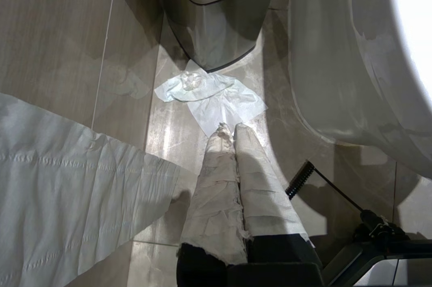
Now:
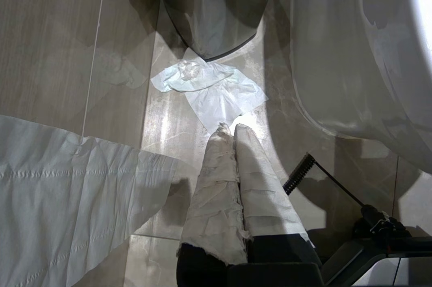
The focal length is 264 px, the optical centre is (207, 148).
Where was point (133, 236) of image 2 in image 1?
[135, 243]
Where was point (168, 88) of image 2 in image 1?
[171, 98]
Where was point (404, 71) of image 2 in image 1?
[390, 76]
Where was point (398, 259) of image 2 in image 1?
[397, 260]
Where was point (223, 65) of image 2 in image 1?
[224, 75]
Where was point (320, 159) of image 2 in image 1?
[319, 166]
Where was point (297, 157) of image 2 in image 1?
[297, 164]
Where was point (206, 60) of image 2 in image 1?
[207, 71]
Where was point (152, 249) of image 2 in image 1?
[154, 256]
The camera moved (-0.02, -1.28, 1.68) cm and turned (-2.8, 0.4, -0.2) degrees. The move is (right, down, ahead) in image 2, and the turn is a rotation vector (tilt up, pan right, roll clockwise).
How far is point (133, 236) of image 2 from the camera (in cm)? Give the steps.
In image 1: (135, 243)
Lens distortion: small
With the camera's turn undone = (135, 243) rotated by (2.8, -0.4, 0.2) degrees = (134, 229)
Shift in y = 229 - 236 = -7 px, too small to triangulate
Estimated depth: about 64.9 cm
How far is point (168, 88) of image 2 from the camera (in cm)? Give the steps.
In image 1: (171, 98)
Lens distortion: small
With the camera's turn undone = (171, 98) rotated by (2.8, -0.4, 0.2) degrees = (169, 84)
Shift in y = 84 - 88 = -4 px, too small to triangulate
Estimated depth: about 64.6 cm
